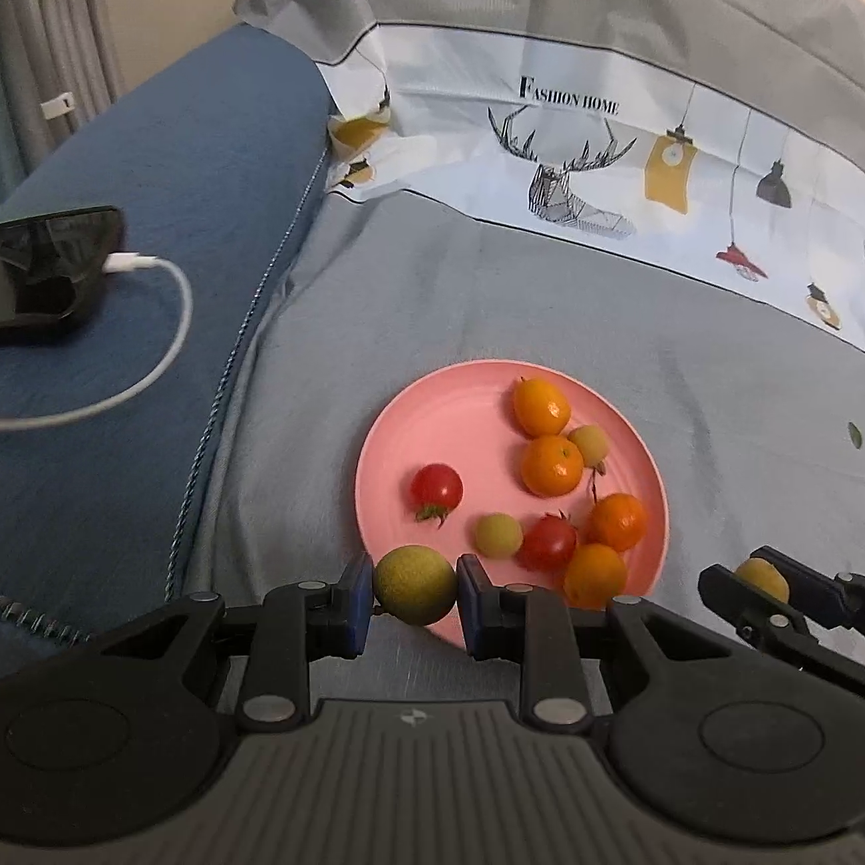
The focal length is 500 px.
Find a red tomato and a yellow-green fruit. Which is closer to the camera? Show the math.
Red tomato: pixel (436, 488), depth ~ 27.9 cm
Yellow-green fruit: pixel (414, 583), depth ~ 12.7 cm
Compare the depths: 12.7 < 27.9
Closer: yellow-green fruit
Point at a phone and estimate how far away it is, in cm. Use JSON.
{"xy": [22, 281], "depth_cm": 15.4}
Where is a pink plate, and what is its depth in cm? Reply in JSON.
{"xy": [454, 416], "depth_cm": 32.5}
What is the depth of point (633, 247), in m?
0.455
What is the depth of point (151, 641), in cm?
7.7
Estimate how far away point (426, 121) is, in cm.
49.7
